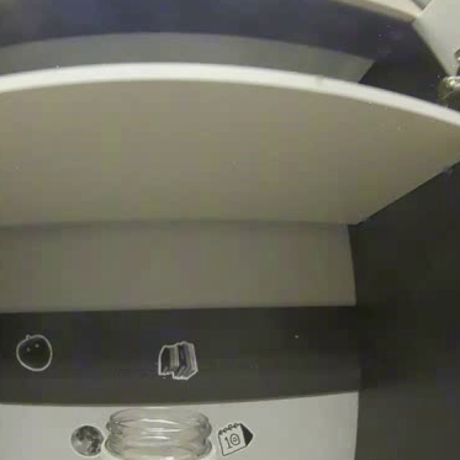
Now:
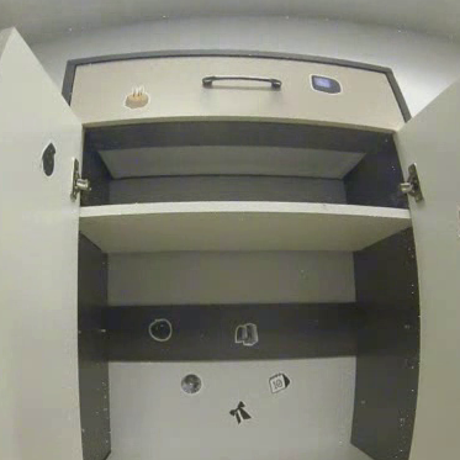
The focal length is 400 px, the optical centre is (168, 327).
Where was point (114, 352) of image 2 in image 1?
out of view
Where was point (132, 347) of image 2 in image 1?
out of view
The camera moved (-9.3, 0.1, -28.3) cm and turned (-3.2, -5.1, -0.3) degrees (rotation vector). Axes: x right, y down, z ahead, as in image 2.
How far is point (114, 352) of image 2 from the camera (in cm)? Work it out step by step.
Match in image 1: out of view, so can't triangulate
Depth ≈ 71.2 cm
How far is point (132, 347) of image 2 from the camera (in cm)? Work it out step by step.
Match in image 1: out of view, so can't triangulate
Depth ≈ 71.2 cm
